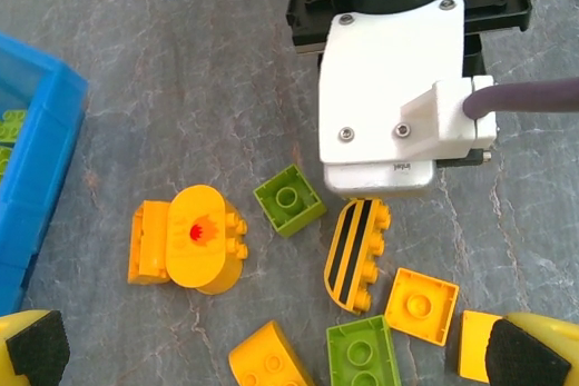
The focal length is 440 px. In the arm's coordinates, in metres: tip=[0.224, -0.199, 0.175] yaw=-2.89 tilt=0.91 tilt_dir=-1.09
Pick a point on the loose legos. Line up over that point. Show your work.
Loose legos: at (365, 376)
Going straight down, the gripper lands at: (363, 354)
Error right in the image ≈ 0.001 m
Error up in the image ≈ -0.009 m
Image right, in the arm's axes = (cos(yaw), sin(yaw)) = (cos(-2.89), sin(-2.89)) = (-0.969, -0.249)
Image up, in the arm's axes = (-sin(yaw), cos(yaw)) = (0.249, -0.969)
Move = error right × image right + error up × image up = 0.001 × (-0.969, -0.249) + (-0.009) × (0.249, -0.969) = (-0.003, 0.008) m
Goal = tip + move = (0.224, -0.199) + (-0.003, 0.008) = (0.221, -0.191) m
Distance to move = √((-0.003)² + 0.008²) = 0.009 m
Lined up before the move (within 0.02 m)? 0.009 < 0.02, so yes
